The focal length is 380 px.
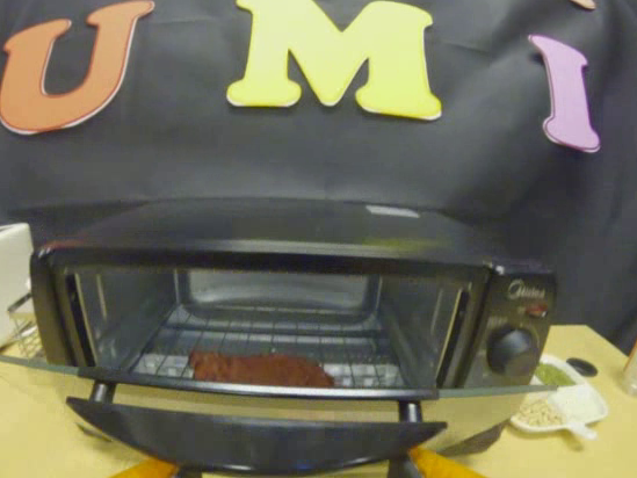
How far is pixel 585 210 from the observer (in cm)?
64.4

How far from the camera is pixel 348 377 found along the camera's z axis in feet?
0.971

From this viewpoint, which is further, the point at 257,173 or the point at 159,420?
the point at 257,173

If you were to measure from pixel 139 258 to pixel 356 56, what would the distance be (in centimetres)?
54.6

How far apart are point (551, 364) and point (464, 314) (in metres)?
0.306

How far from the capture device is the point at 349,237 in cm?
23.4

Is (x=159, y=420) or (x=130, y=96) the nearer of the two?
(x=159, y=420)

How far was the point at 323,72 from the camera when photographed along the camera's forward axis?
1.848ft

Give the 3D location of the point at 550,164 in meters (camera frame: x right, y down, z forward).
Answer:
(0.434, -0.188, 0.615)

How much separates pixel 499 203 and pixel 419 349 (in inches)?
17.78

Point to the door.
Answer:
(255, 439)

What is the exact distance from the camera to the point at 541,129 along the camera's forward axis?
600 mm

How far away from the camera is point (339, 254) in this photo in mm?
204

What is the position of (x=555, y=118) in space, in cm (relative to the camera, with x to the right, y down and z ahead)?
(44.8, -29.5, 59.5)

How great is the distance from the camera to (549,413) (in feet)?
0.988

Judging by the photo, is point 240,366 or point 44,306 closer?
point 44,306

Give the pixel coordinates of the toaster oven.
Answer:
[288,284]

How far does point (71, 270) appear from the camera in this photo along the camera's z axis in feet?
0.641

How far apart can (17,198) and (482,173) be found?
2.608 feet
